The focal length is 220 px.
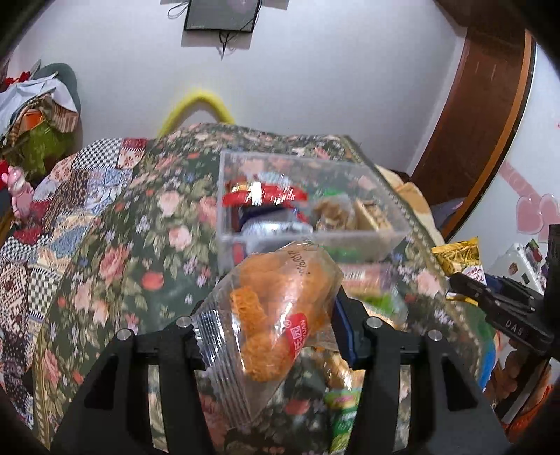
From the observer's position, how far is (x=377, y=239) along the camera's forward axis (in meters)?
0.249

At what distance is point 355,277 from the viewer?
20.3 centimetres

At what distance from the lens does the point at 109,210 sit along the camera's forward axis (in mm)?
293

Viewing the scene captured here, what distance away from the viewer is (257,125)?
134.3 cm

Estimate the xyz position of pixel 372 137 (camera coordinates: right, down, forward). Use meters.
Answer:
(0.803, -0.777, 1.649)

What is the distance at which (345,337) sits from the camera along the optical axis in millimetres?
73

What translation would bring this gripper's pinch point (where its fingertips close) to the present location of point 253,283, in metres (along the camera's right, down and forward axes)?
(-0.010, -0.012, -0.048)

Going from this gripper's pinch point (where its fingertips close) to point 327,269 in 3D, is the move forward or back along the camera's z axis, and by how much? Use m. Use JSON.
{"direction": "back", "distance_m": 0.037}

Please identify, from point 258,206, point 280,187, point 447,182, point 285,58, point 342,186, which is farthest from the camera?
point 447,182

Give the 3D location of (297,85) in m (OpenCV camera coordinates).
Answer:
(0.112, -0.922, 1.198)

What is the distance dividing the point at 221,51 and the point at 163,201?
116.9 cm

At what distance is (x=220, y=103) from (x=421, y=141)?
6.443 feet

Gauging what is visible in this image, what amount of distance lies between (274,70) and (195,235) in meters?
1.276

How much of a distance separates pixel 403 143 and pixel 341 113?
829mm

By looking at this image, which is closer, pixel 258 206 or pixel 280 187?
pixel 280 187

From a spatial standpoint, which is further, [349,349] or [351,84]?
[351,84]

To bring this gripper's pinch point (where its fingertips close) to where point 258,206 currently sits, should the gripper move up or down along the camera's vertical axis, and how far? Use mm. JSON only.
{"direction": "up", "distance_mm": 58}

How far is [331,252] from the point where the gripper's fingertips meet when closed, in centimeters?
13.7

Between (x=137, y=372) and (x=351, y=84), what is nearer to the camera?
(x=137, y=372)

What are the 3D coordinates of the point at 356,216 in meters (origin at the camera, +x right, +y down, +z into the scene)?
(0.108, -0.014, 0.295)

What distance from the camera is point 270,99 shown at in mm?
1229

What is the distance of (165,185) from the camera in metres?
0.313

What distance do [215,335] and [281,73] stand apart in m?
1.444

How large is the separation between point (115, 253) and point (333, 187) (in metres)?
0.373

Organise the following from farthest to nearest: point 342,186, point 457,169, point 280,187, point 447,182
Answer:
point 447,182
point 457,169
point 342,186
point 280,187

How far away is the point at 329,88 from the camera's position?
1.249 meters

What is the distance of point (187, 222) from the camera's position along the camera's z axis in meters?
0.280
